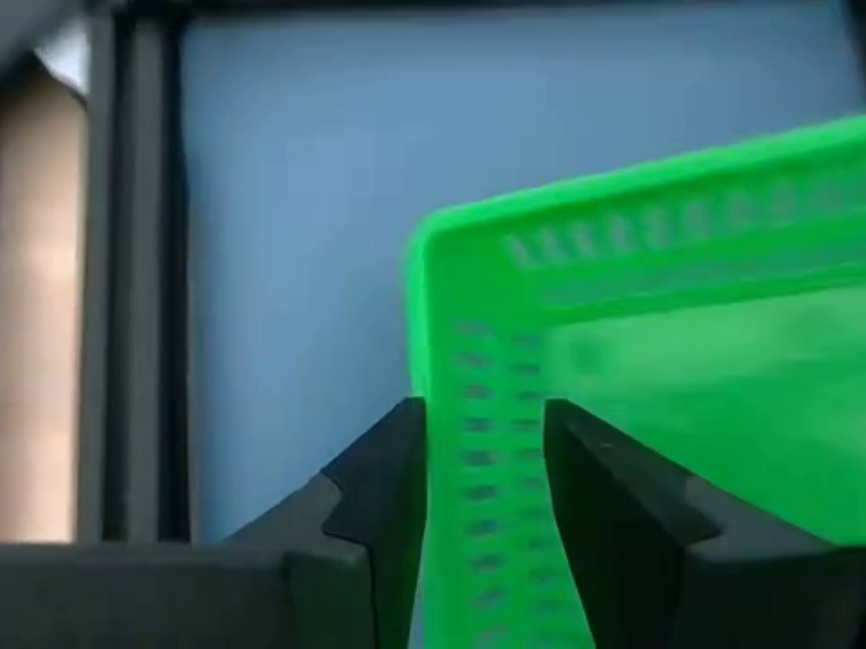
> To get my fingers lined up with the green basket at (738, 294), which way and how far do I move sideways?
right 2.5 inches
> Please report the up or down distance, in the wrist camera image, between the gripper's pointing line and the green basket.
up 0.6 inches
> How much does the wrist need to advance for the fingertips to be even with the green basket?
1.4 inches
